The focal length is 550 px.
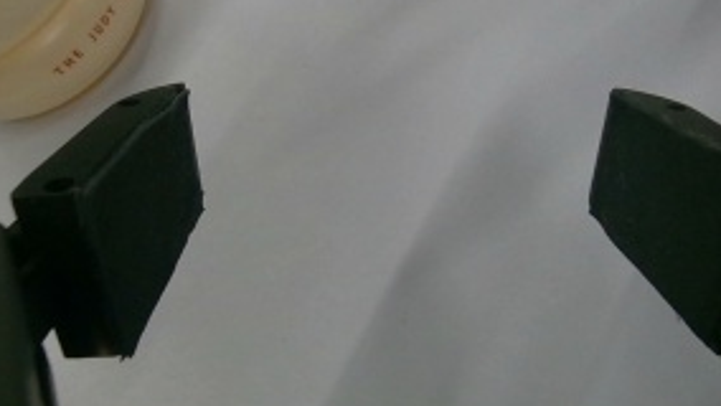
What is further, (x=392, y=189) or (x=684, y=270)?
(x=392, y=189)

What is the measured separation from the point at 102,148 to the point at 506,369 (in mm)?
106

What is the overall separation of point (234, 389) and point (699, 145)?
13.0 cm

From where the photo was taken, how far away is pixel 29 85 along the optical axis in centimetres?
19.5

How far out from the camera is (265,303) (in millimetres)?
163

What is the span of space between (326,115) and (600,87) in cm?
8.4

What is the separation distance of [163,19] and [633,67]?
0.173m

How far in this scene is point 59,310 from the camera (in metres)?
0.076

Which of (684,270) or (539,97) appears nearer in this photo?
(684,270)

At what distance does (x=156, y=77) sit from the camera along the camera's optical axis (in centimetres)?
20.8

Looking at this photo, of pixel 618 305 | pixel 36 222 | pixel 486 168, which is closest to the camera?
pixel 36 222

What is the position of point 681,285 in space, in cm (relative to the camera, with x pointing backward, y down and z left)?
(-8.5, 1.3, -5.0)

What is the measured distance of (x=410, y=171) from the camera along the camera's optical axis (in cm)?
16.4

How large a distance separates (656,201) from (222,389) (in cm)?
12.3

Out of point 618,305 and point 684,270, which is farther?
point 618,305

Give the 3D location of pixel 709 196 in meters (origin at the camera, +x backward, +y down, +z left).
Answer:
(-0.078, -0.001, -0.050)

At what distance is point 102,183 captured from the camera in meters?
0.074

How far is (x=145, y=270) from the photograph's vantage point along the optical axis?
8.6cm

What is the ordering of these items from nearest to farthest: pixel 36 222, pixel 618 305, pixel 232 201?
pixel 36 222 < pixel 618 305 < pixel 232 201

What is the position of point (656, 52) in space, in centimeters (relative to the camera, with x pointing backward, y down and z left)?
(-15.4, -4.3, -8.4)

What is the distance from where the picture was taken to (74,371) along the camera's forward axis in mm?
174

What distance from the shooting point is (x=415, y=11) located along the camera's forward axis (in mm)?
183
